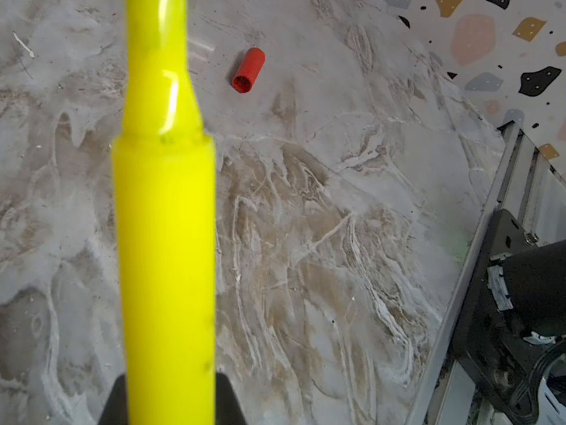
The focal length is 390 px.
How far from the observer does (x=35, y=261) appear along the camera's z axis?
0.164 meters

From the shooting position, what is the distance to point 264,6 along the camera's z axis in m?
0.374

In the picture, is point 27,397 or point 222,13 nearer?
point 27,397

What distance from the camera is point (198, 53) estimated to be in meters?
0.289

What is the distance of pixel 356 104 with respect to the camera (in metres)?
0.402

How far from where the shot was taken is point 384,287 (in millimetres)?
321

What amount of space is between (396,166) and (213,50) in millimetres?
198

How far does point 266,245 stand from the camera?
0.261 meters

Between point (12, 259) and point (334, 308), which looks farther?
point (334, 308)

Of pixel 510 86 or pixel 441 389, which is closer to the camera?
pixel 441 389

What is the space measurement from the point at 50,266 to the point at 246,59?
0.687 feet

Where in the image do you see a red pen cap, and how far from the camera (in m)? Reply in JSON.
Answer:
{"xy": [248, 68], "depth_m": 0.299}

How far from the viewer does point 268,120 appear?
31.0 centimetres

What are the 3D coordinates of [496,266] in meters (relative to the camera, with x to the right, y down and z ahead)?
(0.171, 0.039, 0.400)

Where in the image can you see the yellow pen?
(165,233)

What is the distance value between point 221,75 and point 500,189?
36.3cm

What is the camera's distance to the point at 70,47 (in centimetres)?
21.6

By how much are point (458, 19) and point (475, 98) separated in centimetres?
10.8

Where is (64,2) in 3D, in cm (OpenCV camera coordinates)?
(-14.2, -13.0, 22.5)
